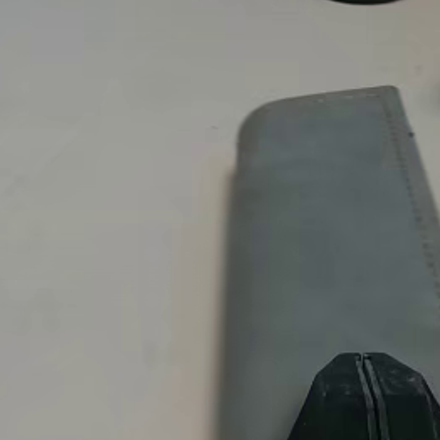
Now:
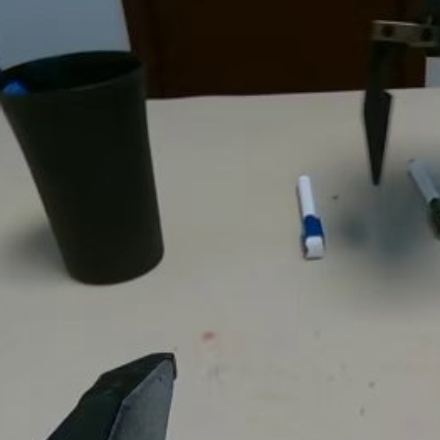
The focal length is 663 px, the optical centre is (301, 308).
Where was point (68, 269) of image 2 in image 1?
out of view
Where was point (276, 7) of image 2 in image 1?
out of view
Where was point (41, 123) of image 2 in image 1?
out of view
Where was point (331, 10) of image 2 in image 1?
out of view
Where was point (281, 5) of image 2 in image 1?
out of view
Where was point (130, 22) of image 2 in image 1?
out of view
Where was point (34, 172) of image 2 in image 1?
out of view
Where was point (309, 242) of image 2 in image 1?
out of view
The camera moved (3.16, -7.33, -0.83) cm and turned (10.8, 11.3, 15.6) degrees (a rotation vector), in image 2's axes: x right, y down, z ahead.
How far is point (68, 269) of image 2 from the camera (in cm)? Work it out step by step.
Same point in image 1: out of view, so can't triangulate
Estimated depth ~ 40.2 cm
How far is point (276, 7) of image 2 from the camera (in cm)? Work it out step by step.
Same point in image 1: out of view, so can't triangulate
Estimated depth ~ 185.8 cm
